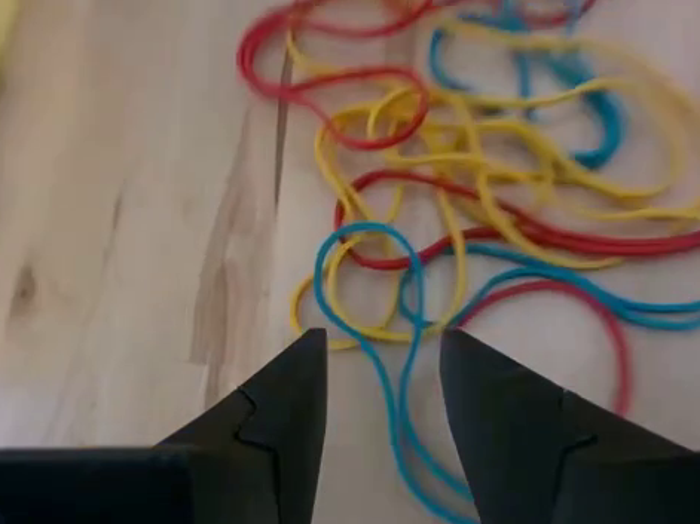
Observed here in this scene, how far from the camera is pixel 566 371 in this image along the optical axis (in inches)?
5.17

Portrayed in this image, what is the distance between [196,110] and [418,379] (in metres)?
0.117

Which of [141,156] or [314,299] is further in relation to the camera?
[141,156]

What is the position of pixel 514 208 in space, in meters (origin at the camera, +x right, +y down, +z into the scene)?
(0.048, -0.016, 0.142)

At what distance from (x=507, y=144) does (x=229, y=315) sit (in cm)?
10.1

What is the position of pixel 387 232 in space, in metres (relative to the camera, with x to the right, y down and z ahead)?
(0.011, -0.009, 0.142)

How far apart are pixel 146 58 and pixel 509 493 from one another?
0.181 metres

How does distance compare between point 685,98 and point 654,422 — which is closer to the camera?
point 654,422

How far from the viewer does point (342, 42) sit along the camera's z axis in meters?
0.168

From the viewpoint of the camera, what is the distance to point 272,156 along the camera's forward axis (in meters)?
0.159

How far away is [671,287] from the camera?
0.440ft

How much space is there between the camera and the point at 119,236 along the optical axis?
0.156 m

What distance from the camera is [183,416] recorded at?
138 mm

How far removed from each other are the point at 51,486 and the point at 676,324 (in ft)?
0.481

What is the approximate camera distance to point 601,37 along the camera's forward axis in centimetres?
15.8

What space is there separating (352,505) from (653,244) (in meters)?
0.110

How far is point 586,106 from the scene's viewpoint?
15.2 cm

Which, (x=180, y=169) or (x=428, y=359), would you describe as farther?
(x=180, y=169)

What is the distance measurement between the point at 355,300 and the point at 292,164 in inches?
1.98

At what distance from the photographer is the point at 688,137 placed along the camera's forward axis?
5.73 inches

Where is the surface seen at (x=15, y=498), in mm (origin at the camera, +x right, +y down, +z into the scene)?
(-25, 17, 35)
